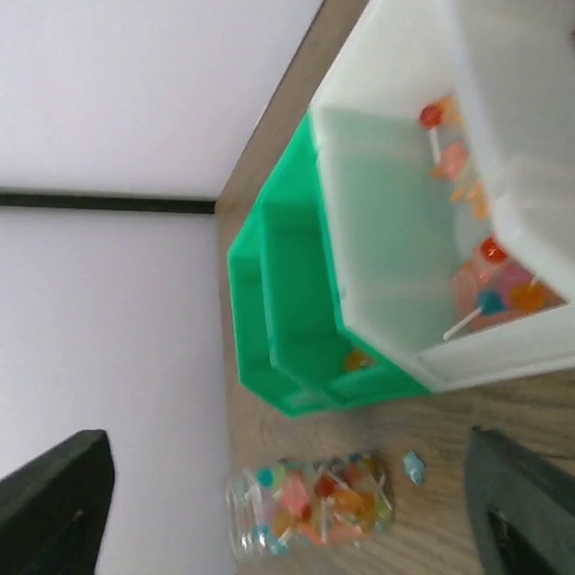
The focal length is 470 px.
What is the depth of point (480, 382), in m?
0.22
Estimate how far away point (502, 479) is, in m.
0.08
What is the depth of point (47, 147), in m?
0.73
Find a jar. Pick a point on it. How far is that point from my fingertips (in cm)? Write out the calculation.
Where the fingertips would meet: at (288, 456), depth: about 9.5 cm
Jar: at (286, 506), depth: about 33.7 cm
Ahead = object depth - fingertip depth = 33.7 - 9.5 = 24.2 cm
Right of the fingertips: about 0.3 cm
Down from the fingertips: about 12.4 cm
Distance = sqrt(ahead^2 + right^2 + down^2) = sqrt(24.2^2 + 0.3^2 + 12.4^2) = 27.2 cm
